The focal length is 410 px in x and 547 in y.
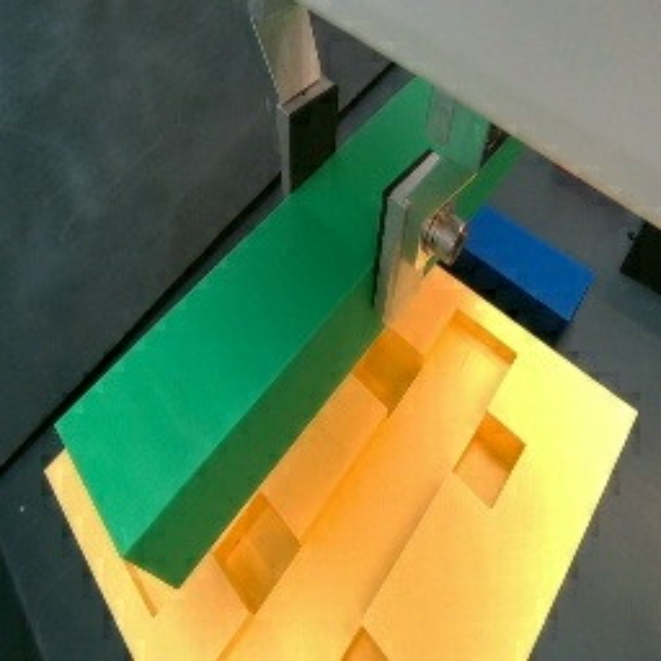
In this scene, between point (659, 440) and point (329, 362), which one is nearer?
point (329, 362)

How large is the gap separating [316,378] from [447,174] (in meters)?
0.058

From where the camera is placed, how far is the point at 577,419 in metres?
0.206

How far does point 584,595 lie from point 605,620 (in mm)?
12

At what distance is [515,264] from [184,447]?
0.244 m

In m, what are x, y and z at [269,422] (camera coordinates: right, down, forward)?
(-0.015, 0.019, 0.116)

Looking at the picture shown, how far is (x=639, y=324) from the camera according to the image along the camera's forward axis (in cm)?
28.2

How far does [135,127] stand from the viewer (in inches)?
12.86

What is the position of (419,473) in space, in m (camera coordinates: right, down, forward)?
(0.051, 0.056, 0.214)

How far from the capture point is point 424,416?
227 millimetres

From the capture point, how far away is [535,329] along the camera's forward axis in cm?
27.4

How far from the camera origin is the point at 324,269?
125mm

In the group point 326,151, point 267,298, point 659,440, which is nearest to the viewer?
point 267,298

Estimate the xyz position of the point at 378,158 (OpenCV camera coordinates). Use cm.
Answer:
(2.0, -4.7, 14.4)

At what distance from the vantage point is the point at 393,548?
0.657ft

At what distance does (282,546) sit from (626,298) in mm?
275

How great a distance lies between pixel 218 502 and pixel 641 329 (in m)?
0.306

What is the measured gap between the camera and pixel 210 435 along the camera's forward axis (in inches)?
4.03

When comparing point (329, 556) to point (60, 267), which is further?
point (60, 267)

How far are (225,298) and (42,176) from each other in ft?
0.870

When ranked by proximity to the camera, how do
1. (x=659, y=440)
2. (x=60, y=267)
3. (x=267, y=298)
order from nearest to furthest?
(x=267, y=298)
(x=659, y=440)
(x=60, y=267)

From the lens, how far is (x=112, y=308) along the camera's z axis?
322 millimetres
